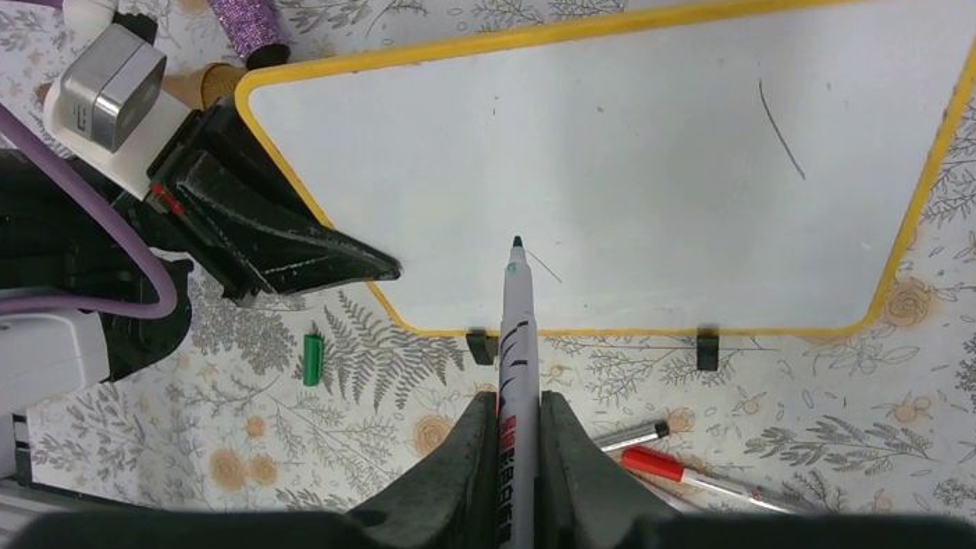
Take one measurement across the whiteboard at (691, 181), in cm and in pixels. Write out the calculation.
True size: about 28.6 cm
Edges: (329, 221), (928, 155)
Apparent size = sqrt((928 - 329)^2 + (221 - 155)^2) = 603 px
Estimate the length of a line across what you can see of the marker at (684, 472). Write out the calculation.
True size: about 9.5 cm
Edges: (622, 454), (762, 495)
Apparent size = sqrt((762 - 622)^2 + (495 - 454)^2) = 146 px
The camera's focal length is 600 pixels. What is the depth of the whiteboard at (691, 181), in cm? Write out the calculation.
Distance = focal length * true size / apparent size = 600 * 28.6 / 603 = 28.5 cm
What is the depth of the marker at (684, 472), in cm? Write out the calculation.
Distance = focal length * true size / apparent size = 600 * 9.5 / 146 = 39.0 cm
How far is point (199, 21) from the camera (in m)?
0.483
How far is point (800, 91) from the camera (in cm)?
23.3
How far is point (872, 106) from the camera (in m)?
0.233
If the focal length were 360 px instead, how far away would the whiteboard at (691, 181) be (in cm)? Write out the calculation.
Distance = focal length * true size / apparent size = 360 * 28.6 / 603 = 17.1 cm
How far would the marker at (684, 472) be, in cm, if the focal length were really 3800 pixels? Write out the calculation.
Distance = focal length * true size / apparent size = 3800 * 9.5 / 146 = 247.3 cm
